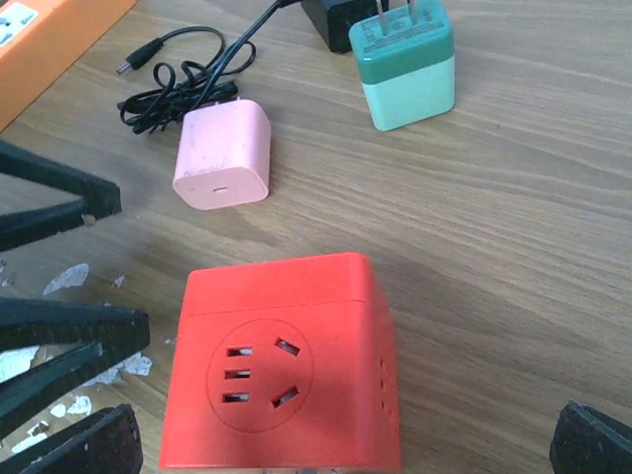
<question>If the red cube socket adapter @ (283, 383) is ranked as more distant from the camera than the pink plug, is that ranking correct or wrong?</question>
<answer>Wrong</answer>
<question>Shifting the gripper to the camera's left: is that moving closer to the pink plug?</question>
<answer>Yes</answer>
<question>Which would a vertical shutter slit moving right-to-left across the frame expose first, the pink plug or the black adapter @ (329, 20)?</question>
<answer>The black adapter</answer>
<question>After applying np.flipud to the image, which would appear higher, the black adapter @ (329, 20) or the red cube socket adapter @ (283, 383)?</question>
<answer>The red cube socket adapter</answer>
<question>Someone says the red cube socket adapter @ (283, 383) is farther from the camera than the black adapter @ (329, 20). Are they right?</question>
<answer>No</answer>
